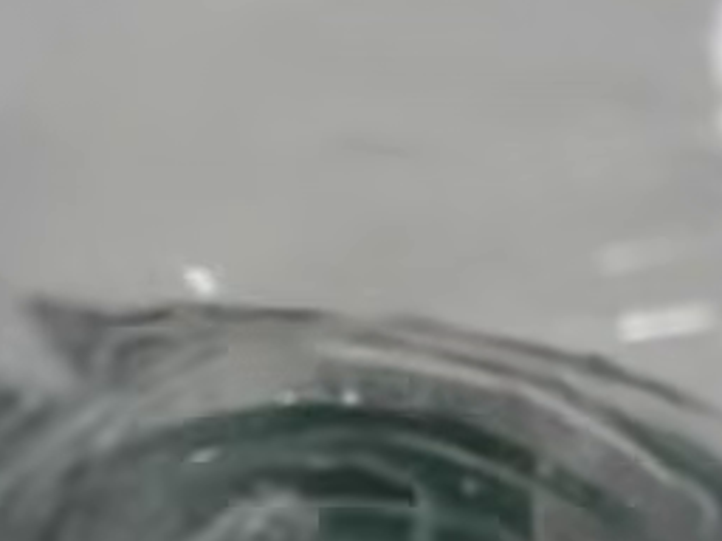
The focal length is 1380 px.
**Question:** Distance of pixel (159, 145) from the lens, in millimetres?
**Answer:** I'd say 348 millimetres.

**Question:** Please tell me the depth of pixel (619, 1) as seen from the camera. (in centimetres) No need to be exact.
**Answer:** About 47 centimetres from the camera.

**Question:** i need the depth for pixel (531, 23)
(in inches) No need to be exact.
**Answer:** Pixel (531, 23) sits about 17 inches away.

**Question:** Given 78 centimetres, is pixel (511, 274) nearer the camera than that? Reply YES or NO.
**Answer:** YES.

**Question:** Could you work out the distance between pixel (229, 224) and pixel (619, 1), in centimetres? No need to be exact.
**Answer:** I get 20 centimetres.

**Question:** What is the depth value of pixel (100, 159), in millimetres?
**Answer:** Around 339 millimetres.

